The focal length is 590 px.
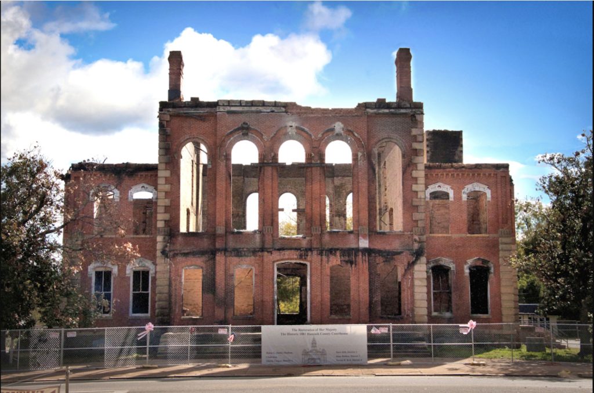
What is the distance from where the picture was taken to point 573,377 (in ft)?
63.9

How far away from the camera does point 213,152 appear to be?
26.3 m

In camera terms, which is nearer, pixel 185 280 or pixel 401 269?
pixel 401 269

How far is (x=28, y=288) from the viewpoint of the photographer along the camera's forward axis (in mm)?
20391

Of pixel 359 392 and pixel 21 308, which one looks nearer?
pixel 359 392

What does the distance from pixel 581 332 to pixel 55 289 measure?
20.0 m

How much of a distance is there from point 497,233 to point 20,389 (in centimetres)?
2173

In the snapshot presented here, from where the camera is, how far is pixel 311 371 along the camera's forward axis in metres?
20.5

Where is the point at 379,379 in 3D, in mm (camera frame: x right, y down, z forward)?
(2646, 5849, 19016)

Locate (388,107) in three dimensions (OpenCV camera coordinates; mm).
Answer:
(4100, -3983, 26656)

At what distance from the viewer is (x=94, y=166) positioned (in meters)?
27.0

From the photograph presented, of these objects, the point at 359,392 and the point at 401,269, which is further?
the point at 401,269

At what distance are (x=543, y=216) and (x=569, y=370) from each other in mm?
6591

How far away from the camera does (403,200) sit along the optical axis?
26.6 m

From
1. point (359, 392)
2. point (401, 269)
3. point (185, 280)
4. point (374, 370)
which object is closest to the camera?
point (359, 392)

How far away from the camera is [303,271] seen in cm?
3275

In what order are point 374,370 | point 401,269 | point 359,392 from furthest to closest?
point 401,269 > point 374,370 > point 359,392

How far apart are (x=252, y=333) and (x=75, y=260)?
9.97 metres

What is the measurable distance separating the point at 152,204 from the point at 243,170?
677 centimetres

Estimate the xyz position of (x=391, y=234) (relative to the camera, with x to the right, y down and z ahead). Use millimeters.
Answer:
(4186, 1664, 26219)

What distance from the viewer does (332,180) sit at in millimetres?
35844

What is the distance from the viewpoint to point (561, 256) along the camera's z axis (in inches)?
942

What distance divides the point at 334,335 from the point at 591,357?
402 inches
